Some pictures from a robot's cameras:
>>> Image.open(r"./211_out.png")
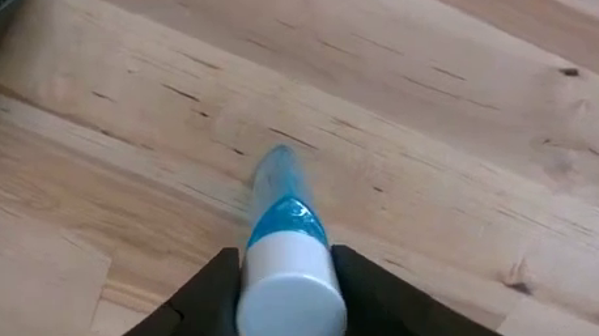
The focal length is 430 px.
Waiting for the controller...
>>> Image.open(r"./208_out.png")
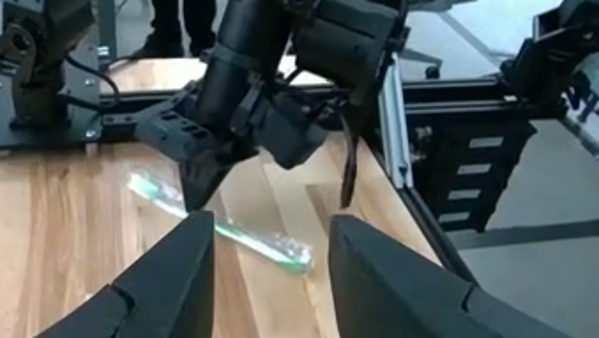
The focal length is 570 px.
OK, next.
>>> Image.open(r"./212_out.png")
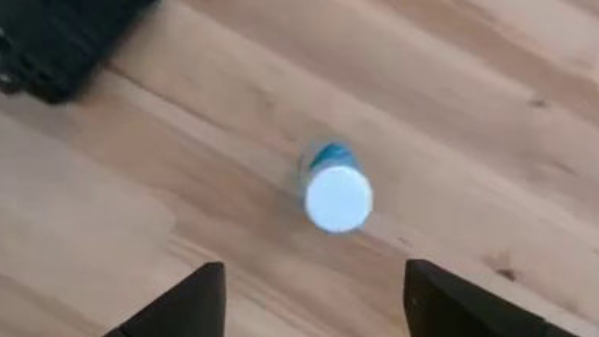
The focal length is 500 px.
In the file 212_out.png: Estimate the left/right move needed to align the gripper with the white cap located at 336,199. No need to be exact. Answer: 1 centimetre to the right
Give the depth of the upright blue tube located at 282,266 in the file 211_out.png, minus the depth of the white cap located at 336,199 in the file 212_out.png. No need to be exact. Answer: -9 centimetres
